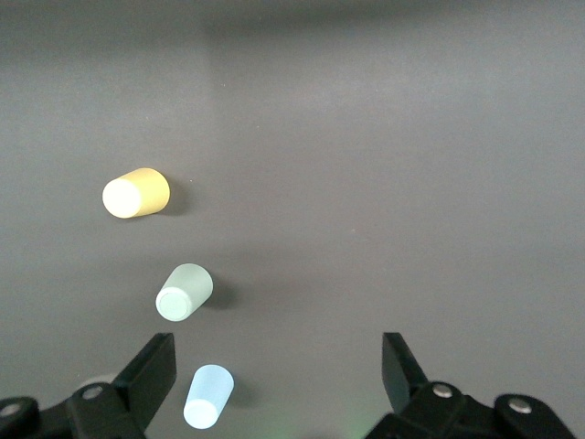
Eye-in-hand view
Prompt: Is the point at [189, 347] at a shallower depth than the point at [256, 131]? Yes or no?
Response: no

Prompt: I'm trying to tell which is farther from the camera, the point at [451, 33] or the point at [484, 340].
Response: the point at [484, 340]

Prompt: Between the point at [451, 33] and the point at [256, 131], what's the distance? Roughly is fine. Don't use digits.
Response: thirty-two centimetres

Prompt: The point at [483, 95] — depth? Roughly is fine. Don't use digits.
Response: fifty-three centimetres

